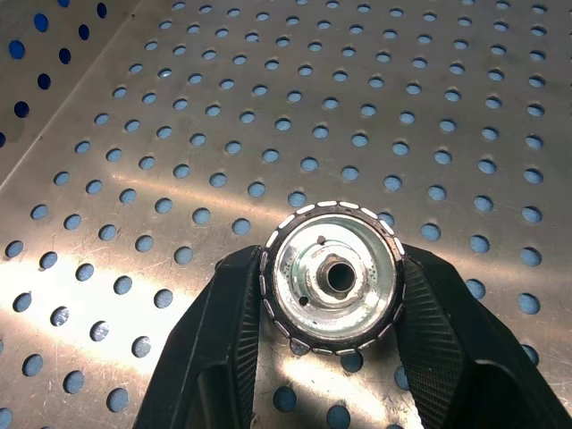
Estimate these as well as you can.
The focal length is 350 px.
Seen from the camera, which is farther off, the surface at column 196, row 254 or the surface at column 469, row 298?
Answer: The surface at column 196, row 254.
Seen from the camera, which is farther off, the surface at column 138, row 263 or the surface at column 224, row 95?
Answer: The surface at column 224, row 95.
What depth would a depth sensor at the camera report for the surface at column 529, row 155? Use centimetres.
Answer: 13.2 cm.
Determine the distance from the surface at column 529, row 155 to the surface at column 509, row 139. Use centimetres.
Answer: 0.9 cm.
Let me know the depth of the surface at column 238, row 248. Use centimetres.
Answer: 12.4 cm.
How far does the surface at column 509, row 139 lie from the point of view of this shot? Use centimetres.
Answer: 13.6 cm.
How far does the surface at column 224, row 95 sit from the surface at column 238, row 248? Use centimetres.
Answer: 7.4 cm.
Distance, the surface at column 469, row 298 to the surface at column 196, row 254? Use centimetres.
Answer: 8.6 cm.
